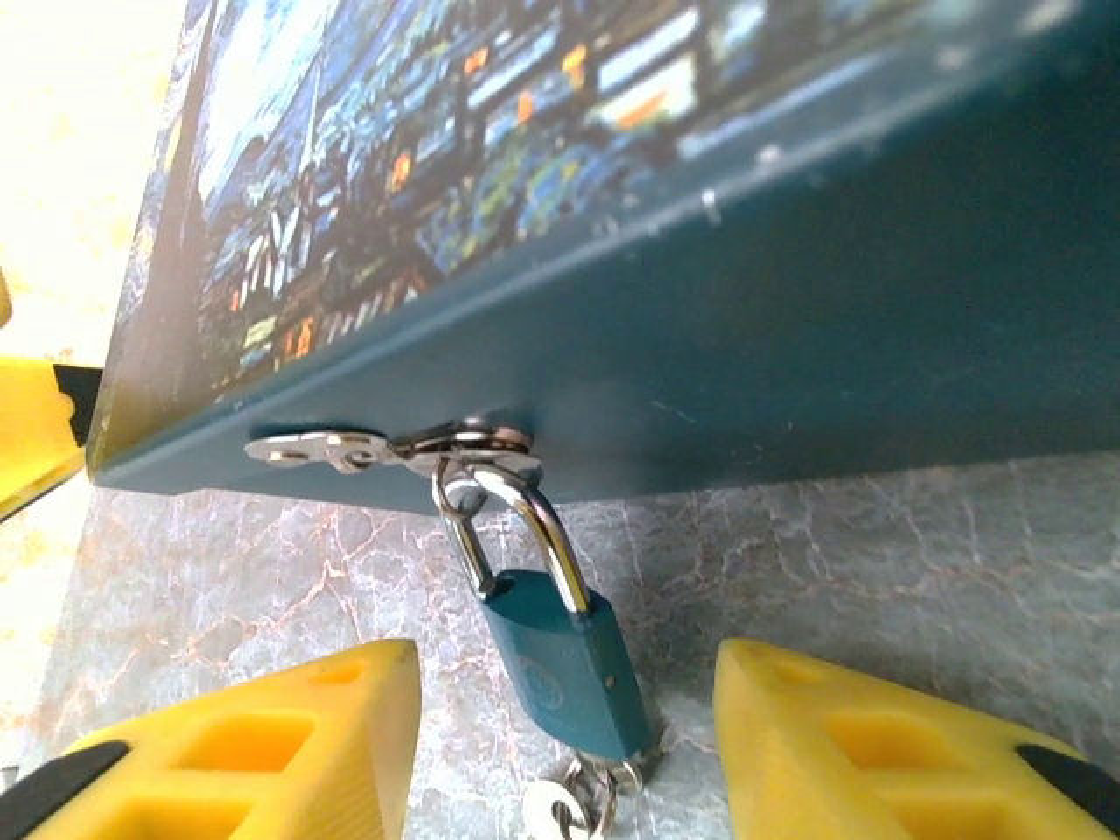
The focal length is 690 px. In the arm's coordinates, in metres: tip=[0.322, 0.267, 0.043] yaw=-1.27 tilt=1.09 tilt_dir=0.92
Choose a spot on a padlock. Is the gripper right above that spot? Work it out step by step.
Padlock: pixel (557, 634)
Where the gripper would land: (585, 671)
Offset right in the picture ≈ 0.000 m
Offset up in the picture ≈ 0.005 m
Picture right, in the arm's axes = (cos(yaw), sin(yaw)) = (cos(-1.27), sin(-1.27)) = (0.296, -0.955)
Picture up, in the arm's axes = (-sin(yaw), cos(yaw)) = (0.955, 0.296)
Move = offset right × picture right + offset up × picture up = 0.000 × (0.296, -0.955) + 0.005 × (0.955, 0.296) = (0.005, 0.001) m
Goal = tip + move = (0.322, 0.267) + (0.005, 0.001) = (0.327, 0.268) m
Distance to move = √(0.005² + 0.001²) = 0.005 m
Lined up (within 0.02 m)? 0.005 < 0.02, so yes
